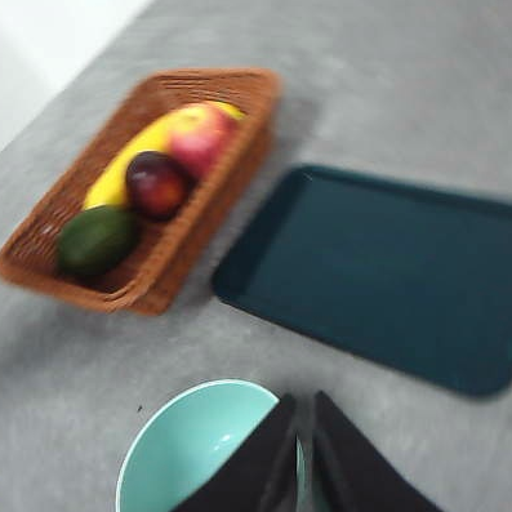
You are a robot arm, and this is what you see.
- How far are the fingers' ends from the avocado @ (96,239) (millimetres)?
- Roughly 449mm
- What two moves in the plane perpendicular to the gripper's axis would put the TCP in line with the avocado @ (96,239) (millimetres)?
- Left by 186mm, down by 90mm
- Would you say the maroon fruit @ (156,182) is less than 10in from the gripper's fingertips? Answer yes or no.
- No
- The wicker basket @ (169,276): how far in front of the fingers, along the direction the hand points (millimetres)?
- Roughly 361mm
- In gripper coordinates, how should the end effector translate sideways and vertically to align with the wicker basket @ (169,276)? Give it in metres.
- Left by 0.114m, down by 0.112m
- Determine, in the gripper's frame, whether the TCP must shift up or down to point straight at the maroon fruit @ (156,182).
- Down
